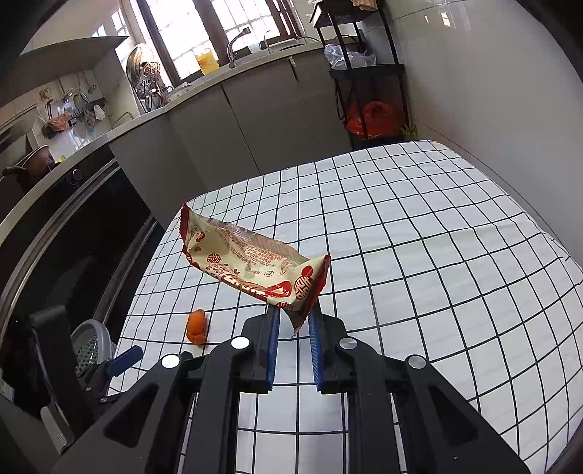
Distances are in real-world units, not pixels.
- Let me check the distance from the spot at pixel column 438, row 270 to the spot at pixel column 289, row 145.
- 41.9 in
- Which is closer to the camera if you compare the spot at pixel column 438, row 270 and the spot at pixel column 289, row 145?
- The spot at pixel column 438, row 270
- What distance separates the spot at pixel column 276, row 421 from the camera?
- 6.0 in
